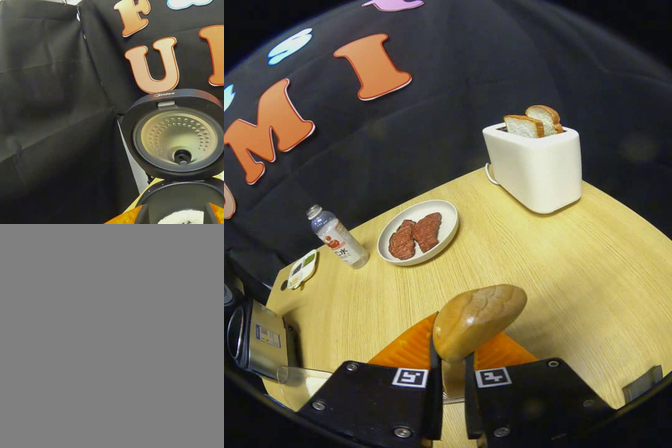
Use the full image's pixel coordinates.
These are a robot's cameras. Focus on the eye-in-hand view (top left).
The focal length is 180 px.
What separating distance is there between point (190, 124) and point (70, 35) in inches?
40.30

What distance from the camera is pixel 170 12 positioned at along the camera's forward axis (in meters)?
0.70

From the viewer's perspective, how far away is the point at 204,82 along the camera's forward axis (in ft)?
2.16

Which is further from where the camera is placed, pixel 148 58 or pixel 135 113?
pixel 148 58

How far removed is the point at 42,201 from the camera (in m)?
0.66

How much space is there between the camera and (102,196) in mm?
920

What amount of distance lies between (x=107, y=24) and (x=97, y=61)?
0.28 meters

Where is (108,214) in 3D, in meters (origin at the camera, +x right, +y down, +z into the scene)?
(-0.067, 0.691, 0.903)

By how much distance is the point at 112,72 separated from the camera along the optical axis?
3.517 ft

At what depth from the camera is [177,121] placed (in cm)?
32.3

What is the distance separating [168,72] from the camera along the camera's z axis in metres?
0.79

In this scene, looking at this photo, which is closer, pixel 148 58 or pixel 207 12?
pixel 207 12

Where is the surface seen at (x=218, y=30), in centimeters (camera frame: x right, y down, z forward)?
(38.9, -40.4, 54.6)

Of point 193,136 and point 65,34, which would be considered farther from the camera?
point 65,34

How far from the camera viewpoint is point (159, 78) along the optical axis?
0.85 meters

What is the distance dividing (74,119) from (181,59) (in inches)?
24.47

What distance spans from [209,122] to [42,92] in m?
0.76

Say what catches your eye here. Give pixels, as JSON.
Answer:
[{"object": "black cloth wall", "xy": [11, 97]}]
